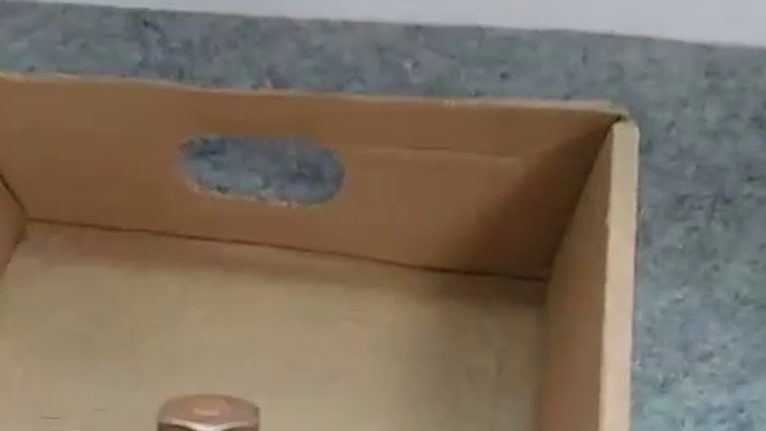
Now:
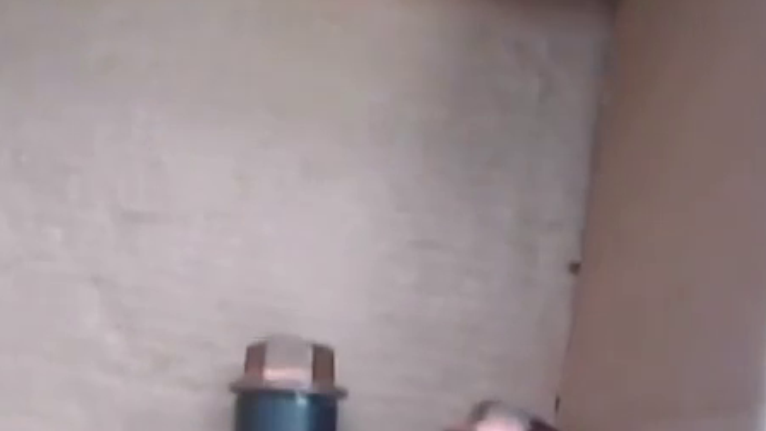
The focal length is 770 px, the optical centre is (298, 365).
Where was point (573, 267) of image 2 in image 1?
out of view
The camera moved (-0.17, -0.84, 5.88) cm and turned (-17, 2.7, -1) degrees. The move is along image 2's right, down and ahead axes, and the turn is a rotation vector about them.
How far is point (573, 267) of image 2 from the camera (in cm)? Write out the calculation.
Same point in image 1: out of view, so can't triangulate
Estimated depth ~ 15.6 cm
